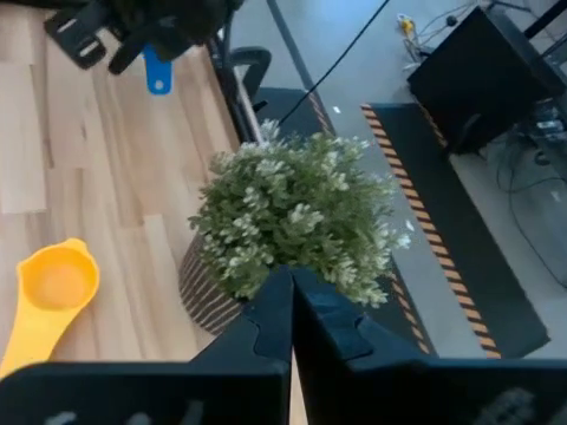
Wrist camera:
The spot at (116, 112) is at a depth of 481 millimeters.
With the spot at (144, 293) set to zero depth, the spot at (102, 112) sits at 75 millimeters.
When the spot at (453, 146) and the spot at (186, 57) are compared by camera distance, the farther is the spot at (453, 146).
The distance from the camera to the spot at (431, 67) is 2428 millimeters.
The spot at (412, 154) appears at a camera distance of 2230 millimeters.
